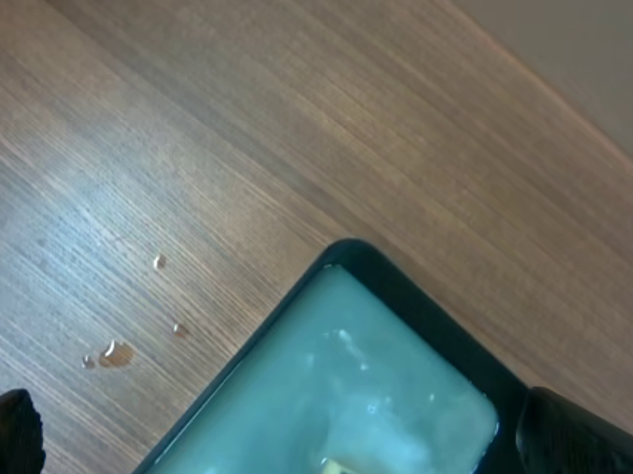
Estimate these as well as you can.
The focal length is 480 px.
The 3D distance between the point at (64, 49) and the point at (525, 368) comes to 415 millimeters.
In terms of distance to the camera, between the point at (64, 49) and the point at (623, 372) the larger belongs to the point at (623, 372).
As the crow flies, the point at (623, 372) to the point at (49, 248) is 437 millimeters.
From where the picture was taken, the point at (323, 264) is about 343 millimeters away.
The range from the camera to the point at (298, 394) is 313 millimeters.
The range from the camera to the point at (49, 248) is 296 millimeters.
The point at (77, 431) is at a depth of 271 millimeters.
